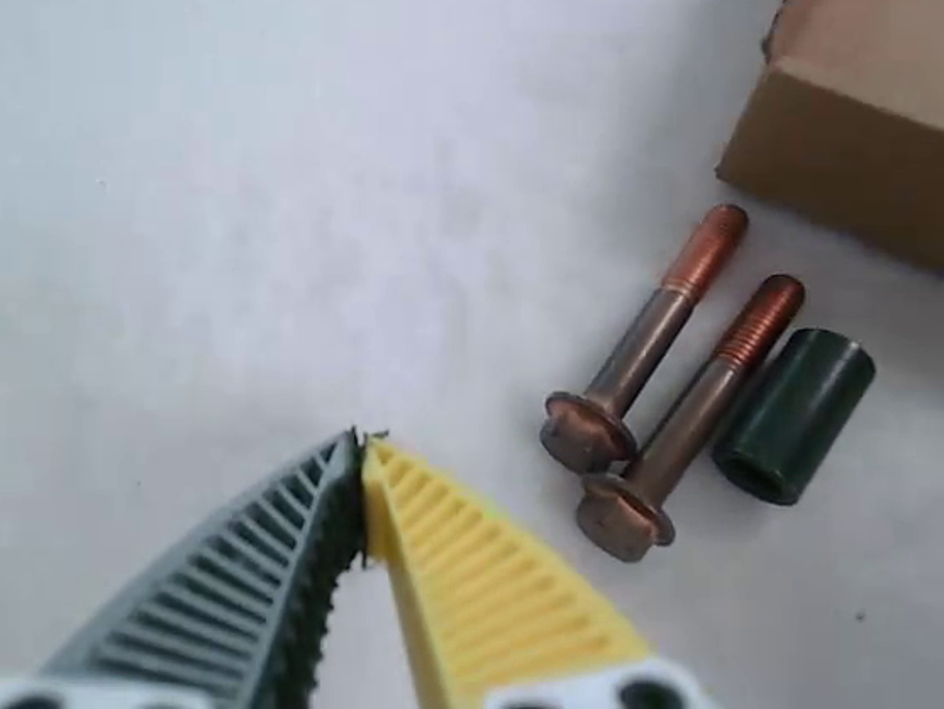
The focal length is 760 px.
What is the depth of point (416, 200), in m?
0.191
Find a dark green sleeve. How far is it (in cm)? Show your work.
Position in the image: (795, 413)
Endpoints: (742, 490), (838, 334)
Apparent size = √((838 - 742)² + (490 - 334)²) = 183 px
Physical size ≈ 3.7 cm
Distance = focal length · physical size / apparent size = 760 · 3.7 / 183 = 15.4 cm
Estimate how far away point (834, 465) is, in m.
0.159
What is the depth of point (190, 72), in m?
0.211
